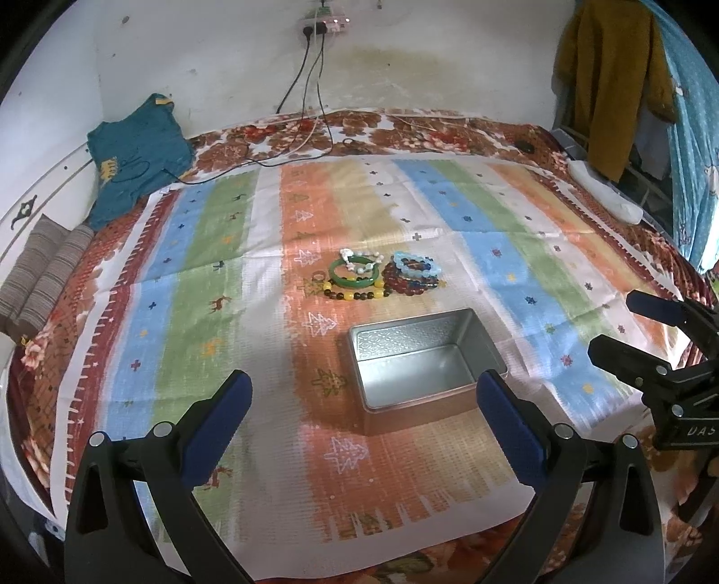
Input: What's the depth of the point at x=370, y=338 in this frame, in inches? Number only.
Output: 11.1
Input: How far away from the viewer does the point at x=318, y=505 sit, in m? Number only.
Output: 0.189
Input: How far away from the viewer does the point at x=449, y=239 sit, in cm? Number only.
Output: 47.0
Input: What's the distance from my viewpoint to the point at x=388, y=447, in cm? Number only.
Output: 24.2
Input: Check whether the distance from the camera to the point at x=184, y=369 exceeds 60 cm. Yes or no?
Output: No.
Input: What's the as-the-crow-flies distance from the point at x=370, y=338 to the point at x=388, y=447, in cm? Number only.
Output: 11.4
